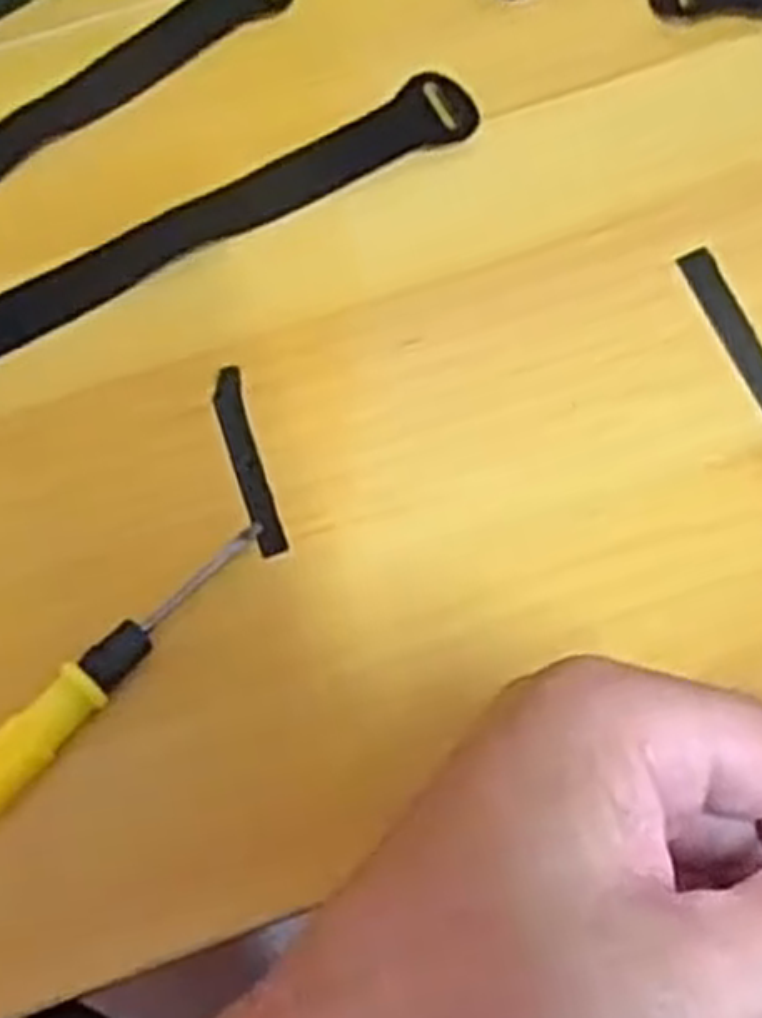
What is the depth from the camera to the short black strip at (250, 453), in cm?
39.0
